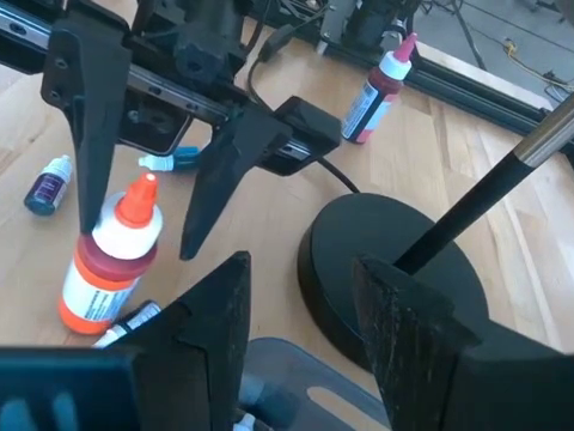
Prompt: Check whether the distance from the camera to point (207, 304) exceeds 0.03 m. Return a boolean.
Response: True

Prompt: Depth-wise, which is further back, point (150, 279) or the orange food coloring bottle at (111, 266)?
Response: point (150, 279)

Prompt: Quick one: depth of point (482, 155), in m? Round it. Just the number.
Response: 0.52

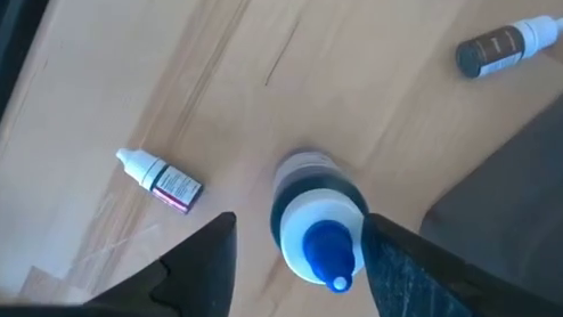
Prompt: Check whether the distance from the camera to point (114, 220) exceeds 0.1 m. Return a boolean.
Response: True

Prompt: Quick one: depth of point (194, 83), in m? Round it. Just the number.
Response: 0.20

